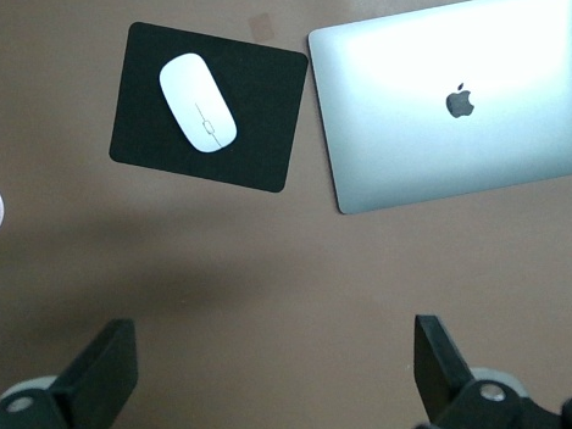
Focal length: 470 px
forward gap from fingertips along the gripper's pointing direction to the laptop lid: 370 millimeters.
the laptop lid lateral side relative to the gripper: Right.
